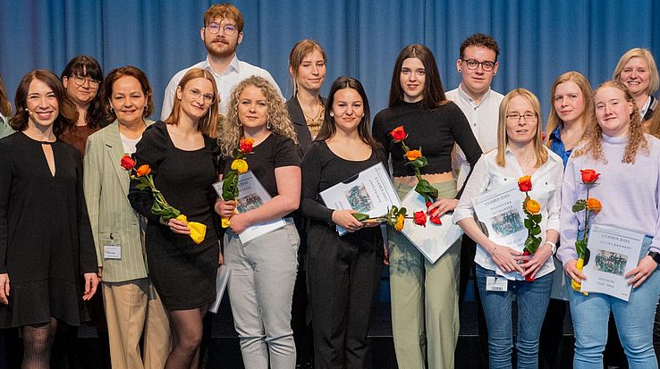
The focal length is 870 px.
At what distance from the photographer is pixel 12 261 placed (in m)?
3.49

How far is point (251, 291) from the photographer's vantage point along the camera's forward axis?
3.84 metres

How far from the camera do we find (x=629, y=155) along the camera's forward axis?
134 inches

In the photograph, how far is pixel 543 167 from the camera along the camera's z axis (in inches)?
143

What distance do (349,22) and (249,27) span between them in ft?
2.26

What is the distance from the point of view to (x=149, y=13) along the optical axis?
6034 millimetres

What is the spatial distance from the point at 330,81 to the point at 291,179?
8.22 feet

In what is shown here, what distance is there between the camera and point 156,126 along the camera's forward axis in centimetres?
366

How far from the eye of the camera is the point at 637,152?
343cm

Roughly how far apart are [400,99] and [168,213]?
118cm

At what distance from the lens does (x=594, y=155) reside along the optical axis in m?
3.48

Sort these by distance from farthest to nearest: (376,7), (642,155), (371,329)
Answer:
(376,7) → (371,329) → (642,155)

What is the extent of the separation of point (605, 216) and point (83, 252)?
2.16 m

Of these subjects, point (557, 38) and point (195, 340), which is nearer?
point (195, 340)

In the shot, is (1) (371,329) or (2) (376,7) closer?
(1) (371,329)

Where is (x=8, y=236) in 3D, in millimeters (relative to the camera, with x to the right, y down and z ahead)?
(-1278, 207, 3500)

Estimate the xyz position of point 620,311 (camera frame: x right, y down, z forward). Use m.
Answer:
(1.17, 0.51, 3.47)

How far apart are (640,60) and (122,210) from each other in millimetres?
2465

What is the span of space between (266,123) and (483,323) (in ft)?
4.85

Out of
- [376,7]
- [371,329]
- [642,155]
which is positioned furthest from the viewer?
[376,7]

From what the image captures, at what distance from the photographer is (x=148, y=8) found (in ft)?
19.8

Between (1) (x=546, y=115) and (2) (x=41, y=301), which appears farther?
(1) (x=546, y=115)

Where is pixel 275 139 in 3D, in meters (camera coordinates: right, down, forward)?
(-0.23, -0.19, 3.78)
